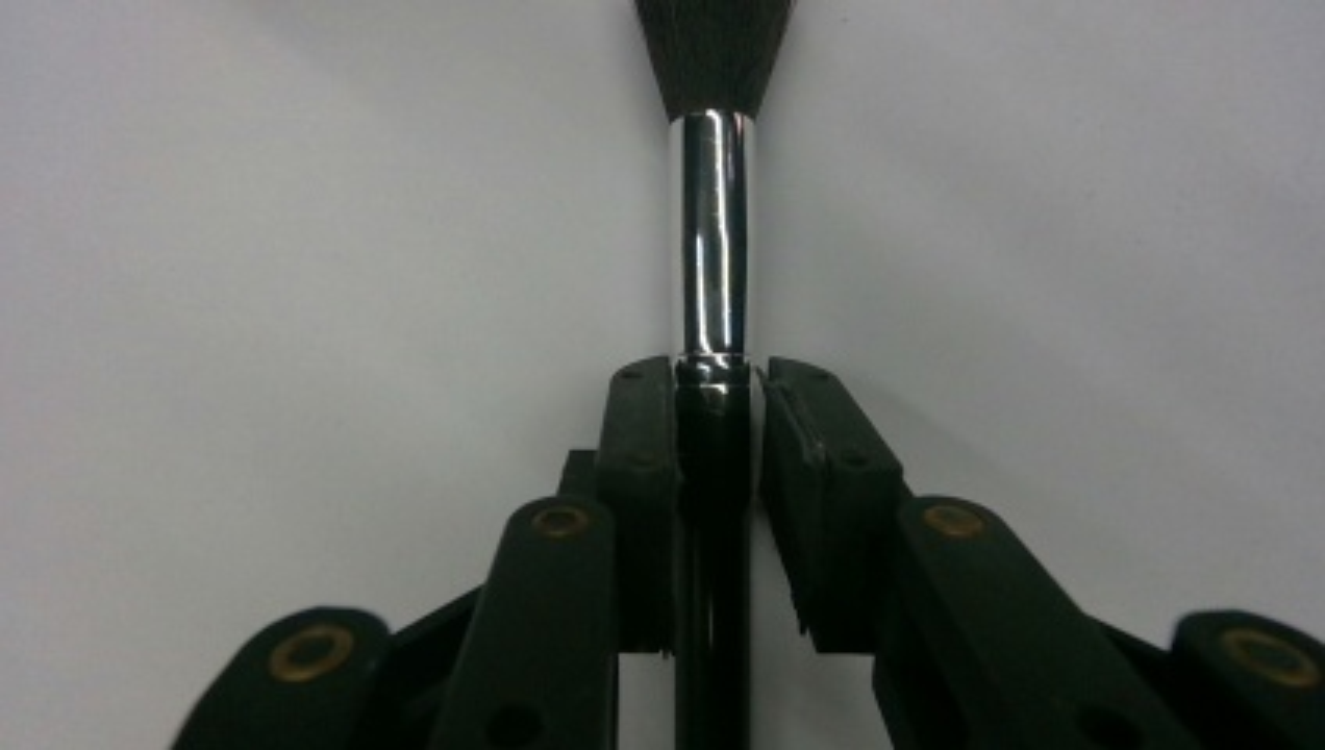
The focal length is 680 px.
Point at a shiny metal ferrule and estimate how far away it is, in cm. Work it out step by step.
Pixel: (710, 132)
Opposite edges: (710, 110), (710, 382)
Size in the image = 382 − 110 = 272 px
Actual size ≈ 3.6 cm
Depth = focal length × actual size ÷ size in the image = 680 × 3.6 ÷ 272 = 9.0 cm
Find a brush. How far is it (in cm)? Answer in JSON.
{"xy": [710, 39], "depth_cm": 8.9}
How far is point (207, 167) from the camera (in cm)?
11.6
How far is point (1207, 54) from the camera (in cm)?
11.6
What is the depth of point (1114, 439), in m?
0.11
